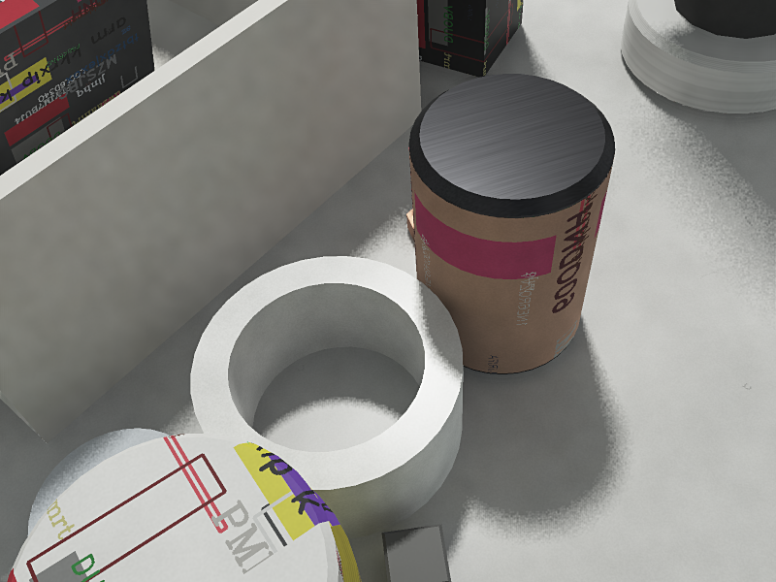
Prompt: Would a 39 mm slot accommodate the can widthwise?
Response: nope

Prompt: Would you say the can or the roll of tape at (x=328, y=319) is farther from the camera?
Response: the roll of tape

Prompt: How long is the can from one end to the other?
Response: roughly 124 mm

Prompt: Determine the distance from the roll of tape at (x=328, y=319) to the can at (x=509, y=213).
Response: roughly 113 mm

